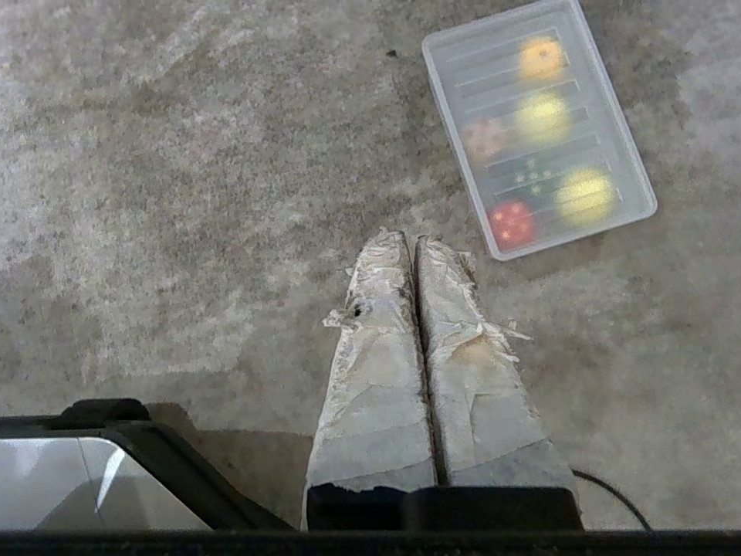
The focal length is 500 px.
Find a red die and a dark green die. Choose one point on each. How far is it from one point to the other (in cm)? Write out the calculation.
Red die: at (511, 224), depth ≈ 56.1 cm
Dark green die: at (528, 176), depth ≈ 56.6 cm
Gap across the image ≈ 5.9 cm
Depth gap = 56.6 − 56.1 = 0.5 cm
Straight-line distance = √(gap across the image² + depth gap²) = √(5.9² + 0.5²) = 5.9 cm
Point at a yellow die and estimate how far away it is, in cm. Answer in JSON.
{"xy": [540, 57], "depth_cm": 57.6}
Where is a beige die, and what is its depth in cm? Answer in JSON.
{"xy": [486, 137], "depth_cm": 57.2}
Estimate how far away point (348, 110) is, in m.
0.646
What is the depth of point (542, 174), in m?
0.566
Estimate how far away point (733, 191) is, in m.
0.603
